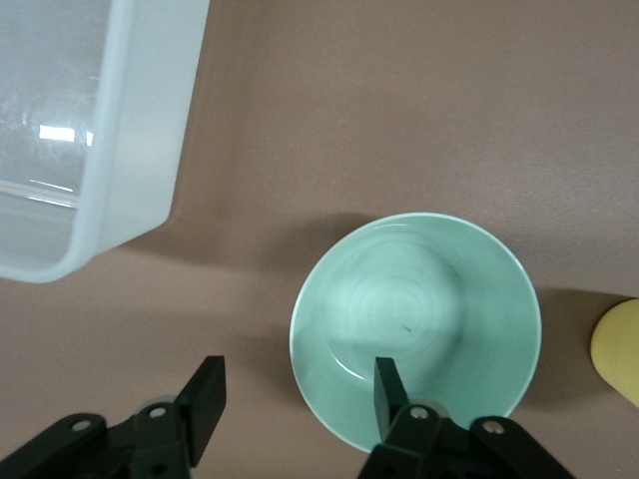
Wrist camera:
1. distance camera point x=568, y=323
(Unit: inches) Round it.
9 in
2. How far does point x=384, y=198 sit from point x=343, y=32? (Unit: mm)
91 mm
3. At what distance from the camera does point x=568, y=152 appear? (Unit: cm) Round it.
22 cm
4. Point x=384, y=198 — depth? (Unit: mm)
216 mm
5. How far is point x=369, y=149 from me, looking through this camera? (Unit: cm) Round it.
21 cm
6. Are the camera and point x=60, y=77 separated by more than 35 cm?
no
